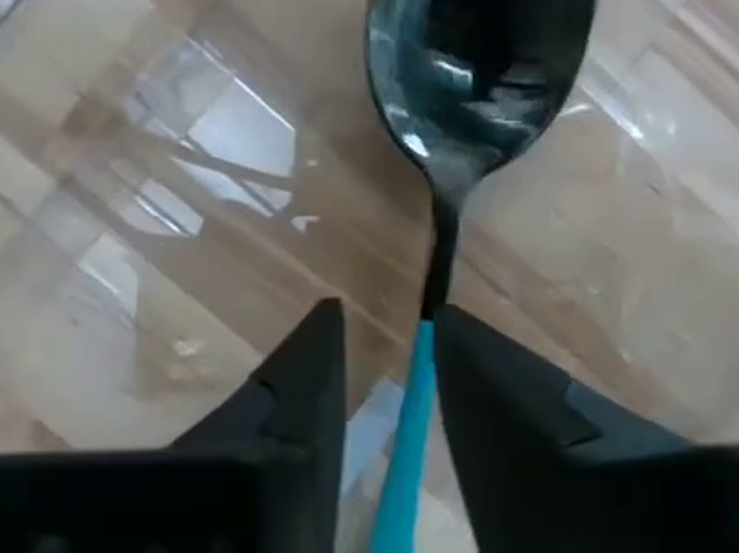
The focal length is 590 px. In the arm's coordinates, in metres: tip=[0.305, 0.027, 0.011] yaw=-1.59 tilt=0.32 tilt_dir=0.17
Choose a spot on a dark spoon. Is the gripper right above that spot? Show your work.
Dark spoon: at (477, 21)
Where the gripper would land: (401, 302)
Offset right in the picture ≈ 0.013 m
Offset up in the picture ≈ 0.055 m
Picture right, in the arm's axes = (cos(yaw), sin(yaw)) = (cos(-1.59), sin(-1.59)) = (-0.019, -1.000)
Picture up, in the arm's axes = (-sin(yaw), cos(yaw)) = (1.000, -0.019)
Move = offset right * picture right + offset up * picture up = 0.013 * (-0.019, -1.000) + 0.055 * (1.000, -0.019) = (0.055, -0.014) m
Target = tip + move = (0.305, 0.027) + (0.055, -0.014) = (0.360, 0.013) m
Distance to move = sqrt(0.055^2 + (-0.014)^2) = 0.057 m
Lined up (within 0.02 m)? 0.057 >= 0.02, so no
